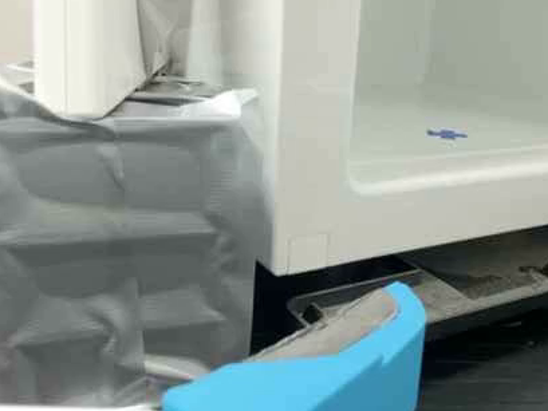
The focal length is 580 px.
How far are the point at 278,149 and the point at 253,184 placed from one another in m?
0.023

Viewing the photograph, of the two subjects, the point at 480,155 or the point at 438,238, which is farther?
the point at 480,155

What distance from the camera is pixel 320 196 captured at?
236 millimetres

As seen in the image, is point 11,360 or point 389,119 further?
point 389,119

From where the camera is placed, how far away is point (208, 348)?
0.222 m

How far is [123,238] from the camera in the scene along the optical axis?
0.201m

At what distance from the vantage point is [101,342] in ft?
0.691

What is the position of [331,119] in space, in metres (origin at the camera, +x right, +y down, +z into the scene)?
(0.023, -0.034, 0.227)

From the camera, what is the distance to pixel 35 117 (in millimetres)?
182

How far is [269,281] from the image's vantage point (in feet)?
0.819

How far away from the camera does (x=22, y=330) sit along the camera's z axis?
0.664 feet

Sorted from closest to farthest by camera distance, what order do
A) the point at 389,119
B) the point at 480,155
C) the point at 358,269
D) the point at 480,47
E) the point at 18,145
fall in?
the point at 18,145, the point at 358,269, the point at 480,155, the point at 389,119, the point at 480,47

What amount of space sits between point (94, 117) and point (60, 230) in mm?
39

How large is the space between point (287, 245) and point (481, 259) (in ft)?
0.409

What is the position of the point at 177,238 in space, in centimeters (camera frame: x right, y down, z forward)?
(-3.3, 1.2, 20.5)

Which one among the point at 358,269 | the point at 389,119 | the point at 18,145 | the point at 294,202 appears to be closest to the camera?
the point at 18,145

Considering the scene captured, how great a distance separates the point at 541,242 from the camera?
1.069 feet

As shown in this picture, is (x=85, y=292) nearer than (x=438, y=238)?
Yes

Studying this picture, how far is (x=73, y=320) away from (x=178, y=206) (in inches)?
2.09

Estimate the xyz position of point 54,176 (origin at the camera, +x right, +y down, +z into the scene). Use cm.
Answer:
(-6.8, -0.9, 18.9)

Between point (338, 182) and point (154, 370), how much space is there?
0.332 feet

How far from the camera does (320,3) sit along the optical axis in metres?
0.211

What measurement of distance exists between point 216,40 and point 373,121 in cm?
16.9
